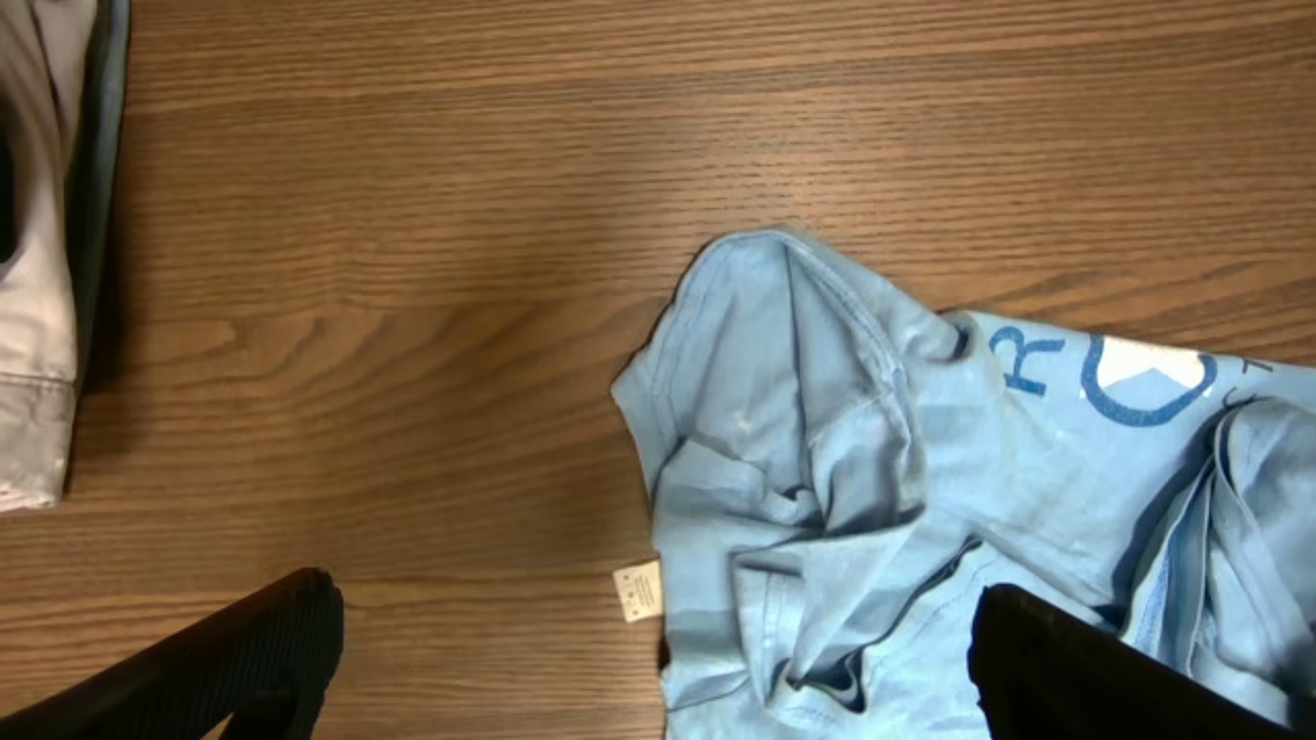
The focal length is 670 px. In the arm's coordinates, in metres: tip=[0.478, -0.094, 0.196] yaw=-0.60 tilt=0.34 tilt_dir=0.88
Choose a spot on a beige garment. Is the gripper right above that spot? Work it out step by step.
Beige garment: pixel (44, 70)
Going straight down, the gripper lands at: (643, 393)
Offset right in the picture ≈ -0.211 m
Offset up in the picture ≈ 0.119 m
Picture right, in the arm's axes = (cos(yaw), sin(yaw)) = (cos(-0.60), sin(-0.60)) = (0.825, -0.565)
Picture up, in the arm's axes = (-sin(yaw), cos(yaw)) = (0.565, 0.825)
Move = offset right × picture right + offset up × picture up = -0.211 × (0.825, -0.565) + 0.119 × (0.565, 0.825) = (-0.107, 0.217) m
Goal = tip + move = (0.478, -0.094) + (-0.107, 0.217) = (0.371, 0.123) m
Distance to move = √((-0.107)² + 0.217²) = 0.242 m
Lined up (within 0.02 m)? 0.242 ≥ 0.02, so no
